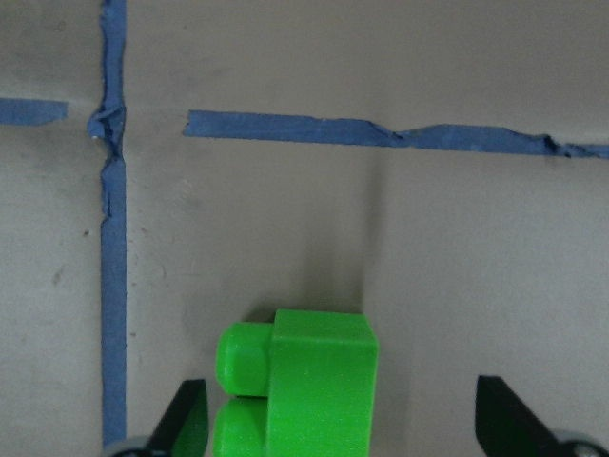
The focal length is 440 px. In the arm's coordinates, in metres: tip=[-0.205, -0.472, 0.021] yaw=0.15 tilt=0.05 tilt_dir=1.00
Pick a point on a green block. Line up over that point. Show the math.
Green block: at (314, 381)
Spot straight below the gripper: (338, 387)
Gap right in the picture: about -0.008 m
Gap up in the picture: about 0.004 m
Picture right, in the arm's axes = (cos(yaw), sin(yaw)) = (cos(0.15), sin(0.15)) = (0.989, 0.149)
Picture up, in the arm's axes = (-sin(yaw), cos(yaw)) = (-0.149, 0.989)
Move = gap right * picture right + gap up * picture up = -0.008 * (0.989, 0.149) + 0.004 * (-0.149, 0.989) = (-0.009, 0.003) m
Goal = tip + move = (-0.205, -0.472) + (-0.009, 0.003) = (-0.214, -0.469) m
Distance to move = sqrt((-0.009)^2 + 0.003^2) = 0.009 m
Lined up before the move (within 0.02 m)? 0.009 < 0.02, so yes
